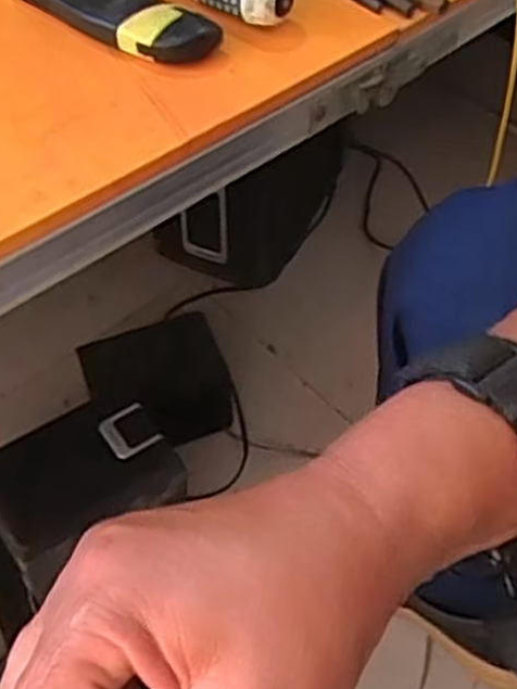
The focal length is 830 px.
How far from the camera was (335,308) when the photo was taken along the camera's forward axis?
1.05 metres

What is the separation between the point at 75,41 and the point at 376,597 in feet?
1.12

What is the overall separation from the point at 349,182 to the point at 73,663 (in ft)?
3.13

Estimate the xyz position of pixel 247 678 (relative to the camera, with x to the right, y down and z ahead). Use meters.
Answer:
(-0.003, 0.084, 0.214)

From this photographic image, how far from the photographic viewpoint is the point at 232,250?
1031 millimetres

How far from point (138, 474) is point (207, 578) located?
0.44m

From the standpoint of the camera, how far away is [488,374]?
26.4cm

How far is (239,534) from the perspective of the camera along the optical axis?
0.23m

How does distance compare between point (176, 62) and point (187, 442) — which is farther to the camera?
point (187, 442)

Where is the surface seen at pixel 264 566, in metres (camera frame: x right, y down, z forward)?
(0.001, 0.059, 0.223)

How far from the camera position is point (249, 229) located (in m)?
1.03

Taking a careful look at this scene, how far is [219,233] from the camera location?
1016mm

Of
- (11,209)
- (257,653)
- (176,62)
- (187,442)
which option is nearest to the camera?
(257,653)

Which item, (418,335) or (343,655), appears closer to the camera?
(343,655)

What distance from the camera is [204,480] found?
0.89 meters

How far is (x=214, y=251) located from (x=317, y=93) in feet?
1.93

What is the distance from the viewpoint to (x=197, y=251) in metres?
1.01

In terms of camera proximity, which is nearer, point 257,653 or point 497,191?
point 257,653

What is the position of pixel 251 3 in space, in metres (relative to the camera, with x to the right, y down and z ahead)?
(-0.004, -0.179, 0.430)

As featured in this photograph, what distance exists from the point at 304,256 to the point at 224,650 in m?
0.86

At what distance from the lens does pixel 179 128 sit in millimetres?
403

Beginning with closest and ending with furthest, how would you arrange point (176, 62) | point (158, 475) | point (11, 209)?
point (11, 209), point (176, 62), point (158, 475)

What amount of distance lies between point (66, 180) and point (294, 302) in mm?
655
